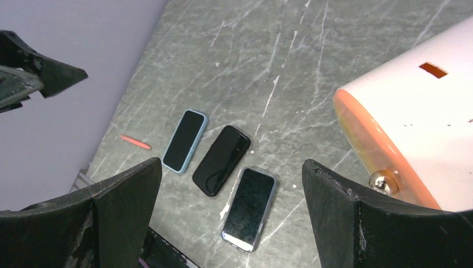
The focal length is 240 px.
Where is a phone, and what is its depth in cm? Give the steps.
Position in the image: (230, 145)
Endpoints: (200, 189), (240, 131)
Size in pixels = √((240 - 200)² + (189 - 131)²) = 70 px
Physical size ≈ 15.3 cm
Depth = focal length × physical size / size in pixels = 240 × 15.3 / 70 = 52.5 cm
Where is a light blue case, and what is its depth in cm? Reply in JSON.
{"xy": [181, 171], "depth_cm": 56.9}
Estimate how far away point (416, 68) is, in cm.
19.2
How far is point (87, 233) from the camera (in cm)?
7.7
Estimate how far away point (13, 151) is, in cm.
61.3
